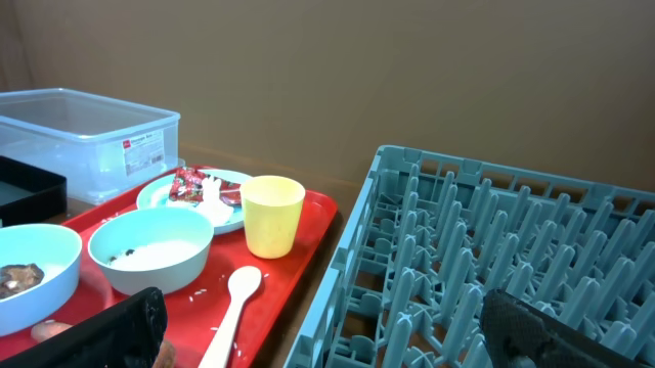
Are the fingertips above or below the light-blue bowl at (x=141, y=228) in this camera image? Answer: Below.
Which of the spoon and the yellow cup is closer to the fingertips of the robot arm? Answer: The spoon.
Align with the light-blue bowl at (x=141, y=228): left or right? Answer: Left.
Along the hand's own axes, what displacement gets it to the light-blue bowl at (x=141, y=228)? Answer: 0.213 m to the left, 0.136 m down, 0.253 m forward.
